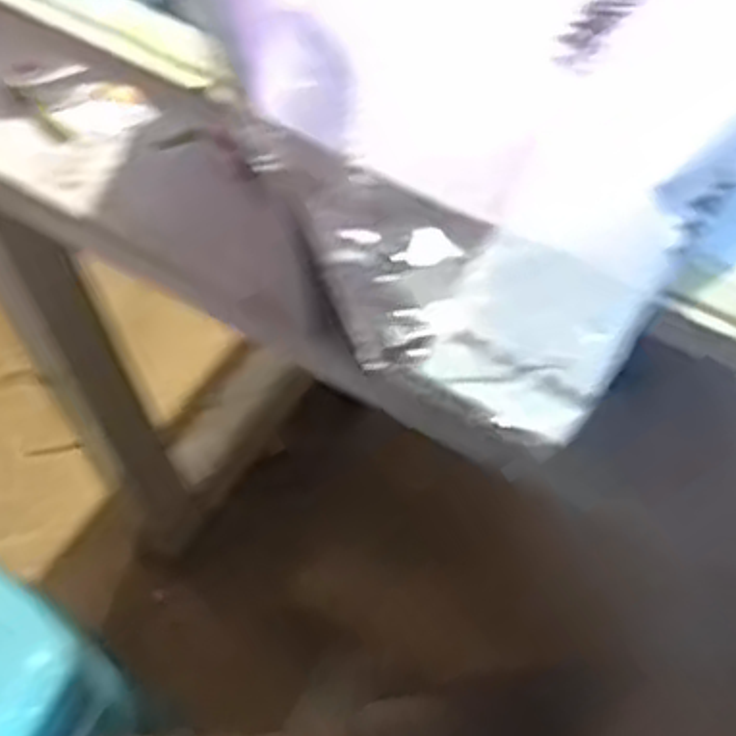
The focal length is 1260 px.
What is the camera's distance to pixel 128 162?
707 mm

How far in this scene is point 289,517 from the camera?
1221 mm

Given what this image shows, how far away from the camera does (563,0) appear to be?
466 mm

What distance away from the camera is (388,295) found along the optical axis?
0.442m

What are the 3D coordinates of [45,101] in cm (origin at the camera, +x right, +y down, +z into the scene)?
(-18.2, -15.3, 73.5)

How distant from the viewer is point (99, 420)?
100.4 cm

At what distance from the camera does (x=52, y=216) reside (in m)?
0.716

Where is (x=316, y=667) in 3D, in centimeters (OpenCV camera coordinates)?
(-3.9, 24.6, 110.4)

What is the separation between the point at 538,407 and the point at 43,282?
53.7 cm

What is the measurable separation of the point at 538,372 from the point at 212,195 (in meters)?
0.323

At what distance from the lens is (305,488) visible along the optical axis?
3.997 ft

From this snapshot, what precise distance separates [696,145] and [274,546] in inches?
33.83

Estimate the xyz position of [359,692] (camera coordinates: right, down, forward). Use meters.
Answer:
(-0.004, 0.263, 1.083)

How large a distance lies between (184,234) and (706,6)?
328mm

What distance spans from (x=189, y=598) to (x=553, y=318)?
841 mm

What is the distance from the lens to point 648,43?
446mm

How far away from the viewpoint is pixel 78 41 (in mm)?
543
